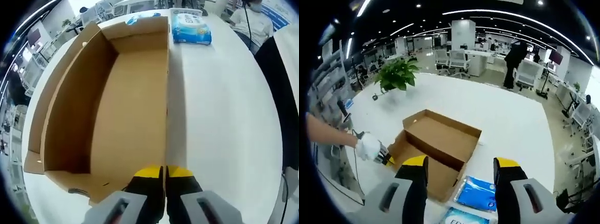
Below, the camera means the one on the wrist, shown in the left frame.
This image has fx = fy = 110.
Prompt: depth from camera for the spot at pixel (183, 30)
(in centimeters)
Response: That's 19.8 cm.

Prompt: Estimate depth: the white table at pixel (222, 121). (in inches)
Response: Looks like 5.8 in.

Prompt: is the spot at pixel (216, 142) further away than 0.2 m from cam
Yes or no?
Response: No.

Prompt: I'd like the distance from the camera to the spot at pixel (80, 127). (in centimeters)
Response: Looks like 16.0 cm.

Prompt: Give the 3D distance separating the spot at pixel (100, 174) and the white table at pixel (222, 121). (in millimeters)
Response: Looks like 222 mm.

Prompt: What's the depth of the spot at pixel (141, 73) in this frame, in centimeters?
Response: Looks like 20.4 cm.

